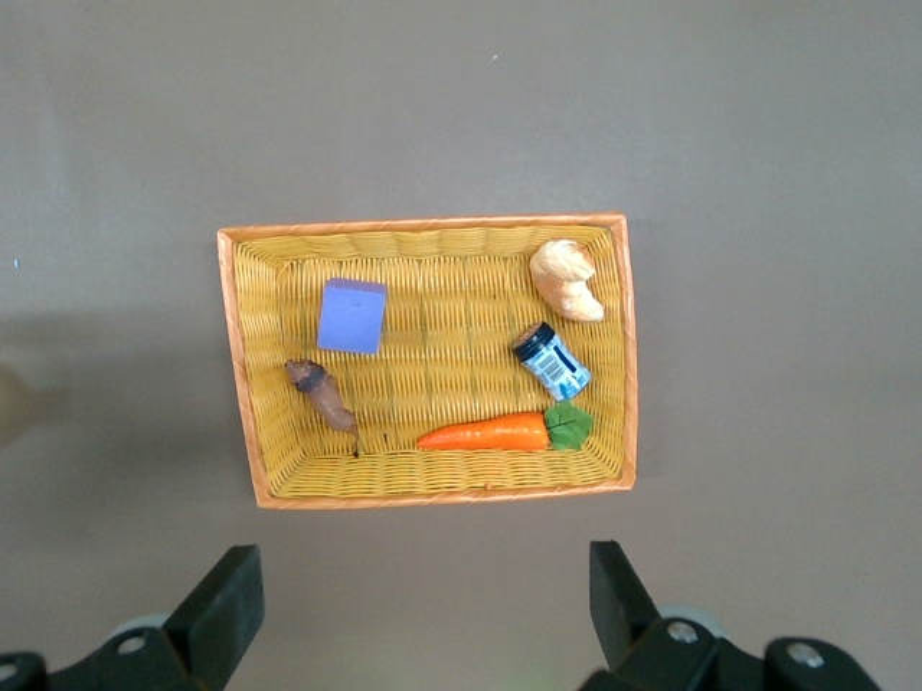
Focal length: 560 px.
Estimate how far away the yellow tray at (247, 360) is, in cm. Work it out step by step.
Real span ~ 39.5 cm
Edges: (235, 370), (637, 352)
Apparent span = sqrt((637 - 235)**2 + (370 - 352)**2) = 402 px
Distance from the camera = focal length * real span / apparent span = 560 * 39.5 / 402 = 55.0 cm
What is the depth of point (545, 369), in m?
0.57
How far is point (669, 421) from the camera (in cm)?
63.4
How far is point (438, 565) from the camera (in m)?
0.65
